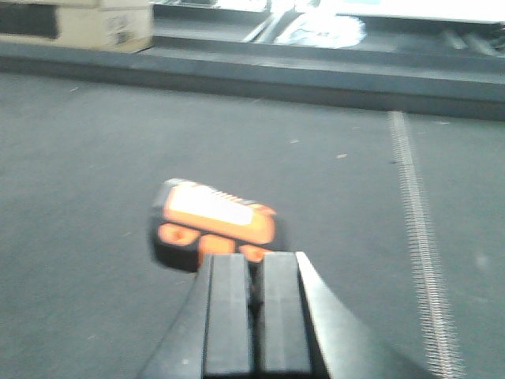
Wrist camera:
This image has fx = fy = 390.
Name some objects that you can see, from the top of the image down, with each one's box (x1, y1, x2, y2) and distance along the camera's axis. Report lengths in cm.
1. cardboard box: [0, 0, 153, 52], 98.7 cm
2. orange and black device: [150, 178, 287, 272], 27.9 cm

